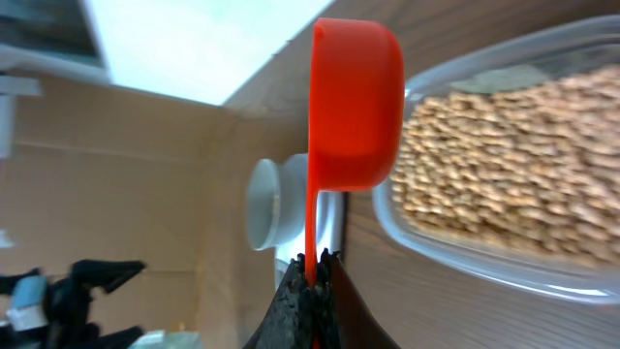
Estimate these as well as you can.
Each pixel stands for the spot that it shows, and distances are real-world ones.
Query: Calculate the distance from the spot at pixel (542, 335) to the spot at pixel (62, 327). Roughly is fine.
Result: 479 millimetres
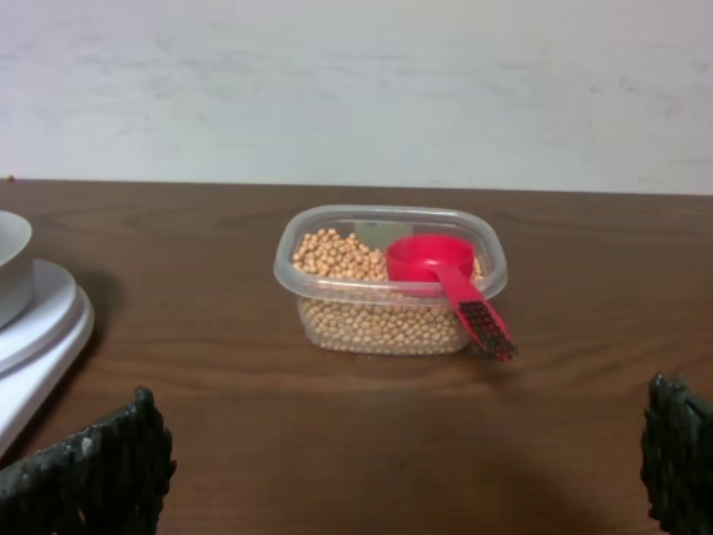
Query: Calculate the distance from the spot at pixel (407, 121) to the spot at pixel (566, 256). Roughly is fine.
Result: 241 millimetres
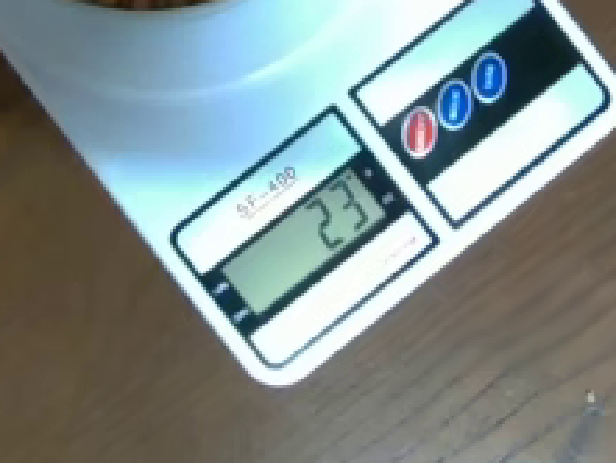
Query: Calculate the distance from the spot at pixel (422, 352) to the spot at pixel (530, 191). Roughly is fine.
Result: 63 millimetres
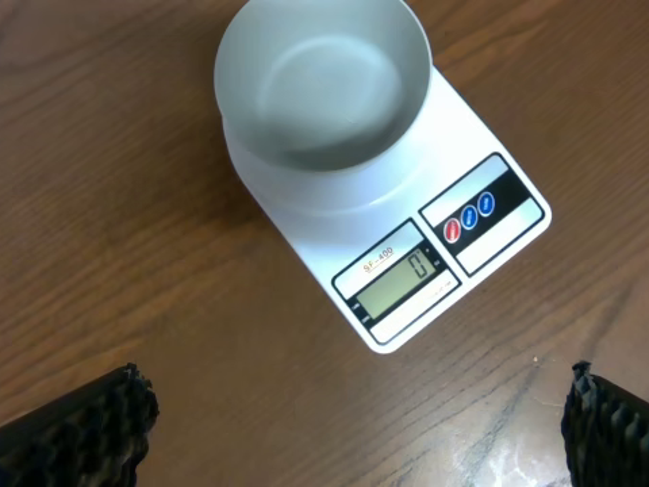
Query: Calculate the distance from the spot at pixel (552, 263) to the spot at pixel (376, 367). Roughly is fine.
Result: 139 millimetres
